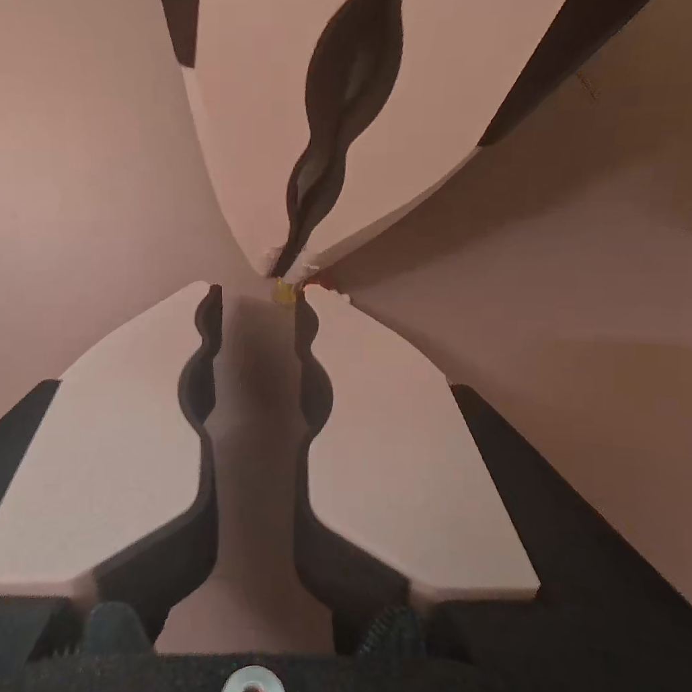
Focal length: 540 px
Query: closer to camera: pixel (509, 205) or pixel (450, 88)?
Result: pixel (450, 88)
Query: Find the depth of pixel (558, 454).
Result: 0.168 m
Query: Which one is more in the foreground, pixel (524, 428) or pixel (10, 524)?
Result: pixel (10, 524)
